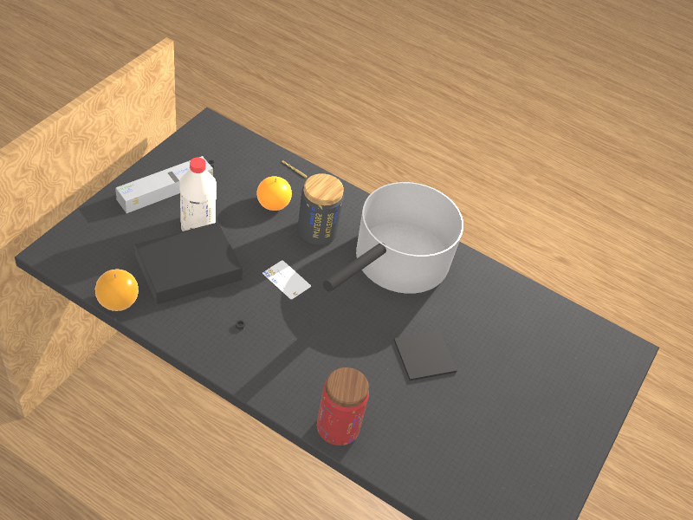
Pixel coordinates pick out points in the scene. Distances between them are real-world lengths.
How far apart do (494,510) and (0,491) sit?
1.24 metres

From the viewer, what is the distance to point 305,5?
3562 mm

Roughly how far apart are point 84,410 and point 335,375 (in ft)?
3.49

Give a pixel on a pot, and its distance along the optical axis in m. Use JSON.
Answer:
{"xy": [408, 231], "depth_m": 1.838}

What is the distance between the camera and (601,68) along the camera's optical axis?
3.53 meters

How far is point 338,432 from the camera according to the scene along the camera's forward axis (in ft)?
4.77

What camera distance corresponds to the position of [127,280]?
1.58 m

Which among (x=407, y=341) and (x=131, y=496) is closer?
(x=407, y=341)

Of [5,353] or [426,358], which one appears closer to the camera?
[426,358]

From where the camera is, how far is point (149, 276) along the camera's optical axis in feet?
5.36

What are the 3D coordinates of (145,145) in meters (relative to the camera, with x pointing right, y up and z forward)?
(-0.477, 0.272, 2.075)

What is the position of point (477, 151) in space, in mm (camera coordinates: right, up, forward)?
(464, 384, 3097)

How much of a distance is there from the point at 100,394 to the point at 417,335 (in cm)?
100.7

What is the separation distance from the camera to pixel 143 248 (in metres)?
1.68

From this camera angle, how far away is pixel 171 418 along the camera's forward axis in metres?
2.25

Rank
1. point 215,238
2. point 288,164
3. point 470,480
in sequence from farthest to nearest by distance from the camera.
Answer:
point 288,164
point 215,238
point 470,480

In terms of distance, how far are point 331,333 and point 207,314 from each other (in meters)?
0.23

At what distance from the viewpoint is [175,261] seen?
5.465 feet
